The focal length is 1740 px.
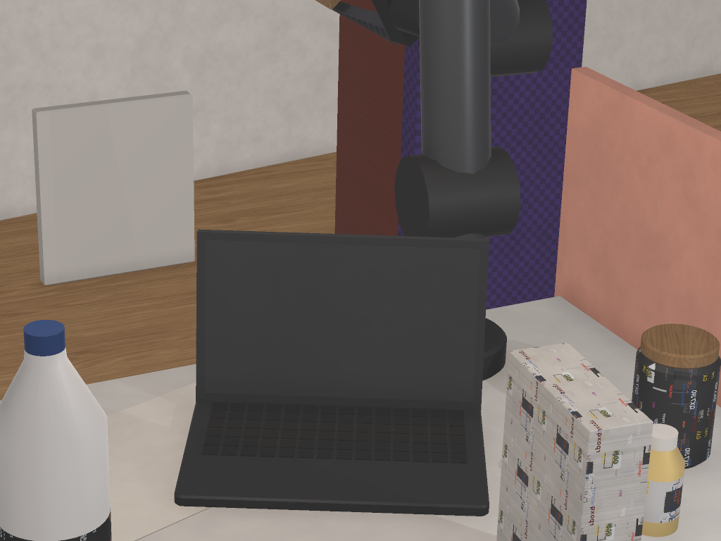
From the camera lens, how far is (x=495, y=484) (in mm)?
1708

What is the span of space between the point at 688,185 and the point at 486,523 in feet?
1.513

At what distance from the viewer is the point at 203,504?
164.8 centimetres

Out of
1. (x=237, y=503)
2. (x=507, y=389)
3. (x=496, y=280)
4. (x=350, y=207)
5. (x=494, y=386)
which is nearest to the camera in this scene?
(x=507, y=389)

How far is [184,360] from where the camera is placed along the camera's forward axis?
12.917 feet

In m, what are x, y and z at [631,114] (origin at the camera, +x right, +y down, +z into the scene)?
(0.303, -0.174, 1.939)

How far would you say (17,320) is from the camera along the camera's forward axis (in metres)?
4.109

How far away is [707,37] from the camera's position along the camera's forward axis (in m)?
6.077

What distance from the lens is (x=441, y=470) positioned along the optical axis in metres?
1.703

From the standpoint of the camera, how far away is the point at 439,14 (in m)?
1.799

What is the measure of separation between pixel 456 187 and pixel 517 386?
39.7 centimetres

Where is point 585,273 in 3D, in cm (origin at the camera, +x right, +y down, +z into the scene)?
(26.9, 0.4, 207.6)

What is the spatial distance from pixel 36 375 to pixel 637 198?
886 mm

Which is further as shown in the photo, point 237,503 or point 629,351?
point 629,351

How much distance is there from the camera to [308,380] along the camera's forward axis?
5.969 ft

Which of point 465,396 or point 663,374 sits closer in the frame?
point 663,374

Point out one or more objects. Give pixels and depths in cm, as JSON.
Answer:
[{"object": "laptop", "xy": [338, 374], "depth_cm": 181.7}]

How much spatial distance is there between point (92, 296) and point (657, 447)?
9.213 feet
